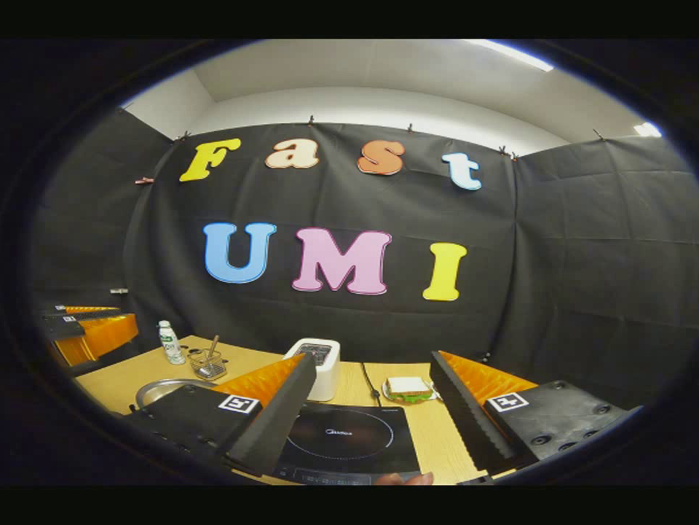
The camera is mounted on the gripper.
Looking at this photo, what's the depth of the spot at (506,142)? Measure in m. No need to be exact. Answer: 0.82
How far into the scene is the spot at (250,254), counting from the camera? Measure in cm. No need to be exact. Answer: 88
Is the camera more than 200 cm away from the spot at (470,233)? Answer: Nope
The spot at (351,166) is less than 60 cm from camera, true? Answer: Nope
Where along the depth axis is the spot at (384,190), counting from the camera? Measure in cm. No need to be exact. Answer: 84
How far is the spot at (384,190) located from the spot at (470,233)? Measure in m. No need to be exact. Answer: 0.42
